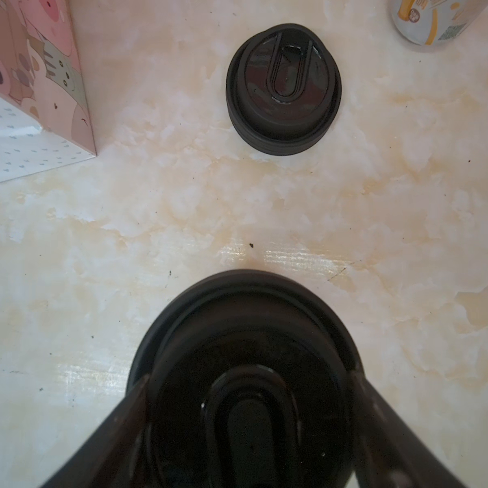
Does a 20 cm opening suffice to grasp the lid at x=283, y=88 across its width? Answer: Yes.
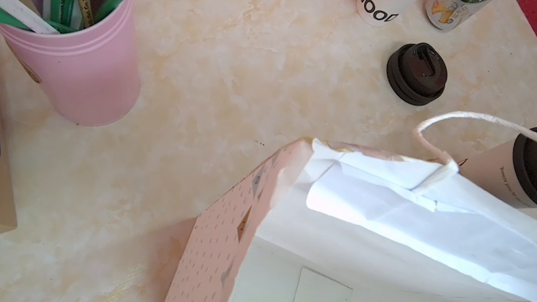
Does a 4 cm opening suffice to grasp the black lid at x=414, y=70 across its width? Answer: No.
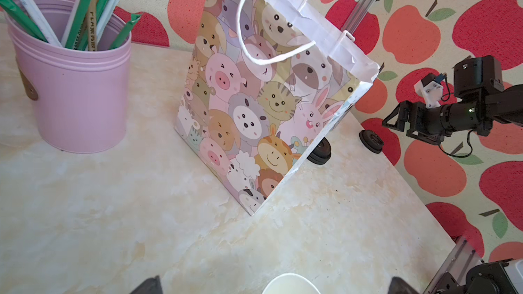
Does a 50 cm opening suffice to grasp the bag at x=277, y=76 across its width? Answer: Yes.
